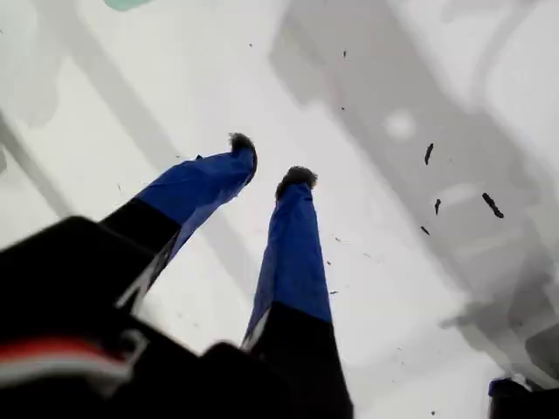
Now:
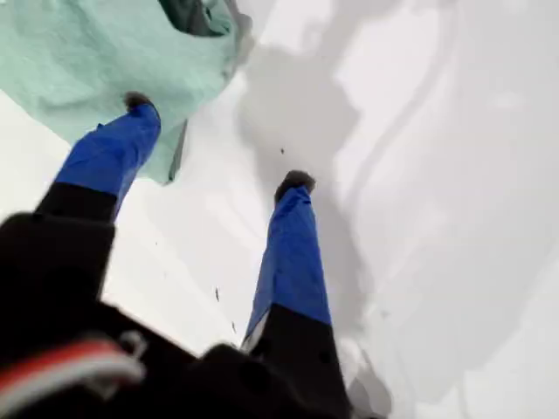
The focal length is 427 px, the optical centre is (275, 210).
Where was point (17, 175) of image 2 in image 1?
out of view
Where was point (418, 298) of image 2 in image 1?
out of view
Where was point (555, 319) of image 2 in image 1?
out of view
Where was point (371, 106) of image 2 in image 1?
out of view
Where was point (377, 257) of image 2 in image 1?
out of view
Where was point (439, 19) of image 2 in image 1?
out of view
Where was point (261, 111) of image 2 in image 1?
out of view
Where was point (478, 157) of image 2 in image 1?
out of view
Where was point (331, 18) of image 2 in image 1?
out of view
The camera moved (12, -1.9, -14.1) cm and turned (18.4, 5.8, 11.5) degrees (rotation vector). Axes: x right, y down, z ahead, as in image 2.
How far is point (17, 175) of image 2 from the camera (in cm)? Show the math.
Same point in image 1: out of view, so can't triangulate
Depth ≈ 38.2 cm
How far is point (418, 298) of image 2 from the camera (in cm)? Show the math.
Same point in image 1: out of view, so can't triangulate
Depth ≈ 29.6 cm
